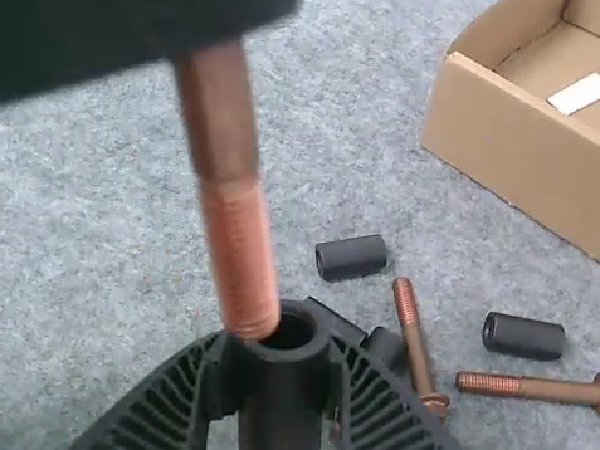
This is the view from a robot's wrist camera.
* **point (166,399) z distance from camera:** 10.4 cm
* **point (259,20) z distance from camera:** 7.5 cm
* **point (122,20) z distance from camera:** 7.6 cm
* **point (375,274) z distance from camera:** 29.6 cm
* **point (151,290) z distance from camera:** 28.5 cm
